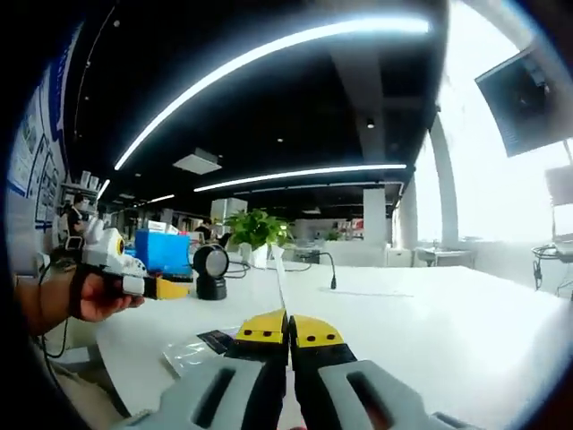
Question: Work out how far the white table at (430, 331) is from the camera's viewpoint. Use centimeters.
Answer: 22.0 cm.

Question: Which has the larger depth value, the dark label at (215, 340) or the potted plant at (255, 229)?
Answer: The potted plant.

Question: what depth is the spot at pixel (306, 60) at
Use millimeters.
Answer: 1605 mm.

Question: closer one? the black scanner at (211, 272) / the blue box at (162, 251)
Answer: The black scanner.

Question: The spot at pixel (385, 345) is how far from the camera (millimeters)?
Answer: 215 mm.

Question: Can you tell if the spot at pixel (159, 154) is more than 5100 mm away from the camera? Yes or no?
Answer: No.

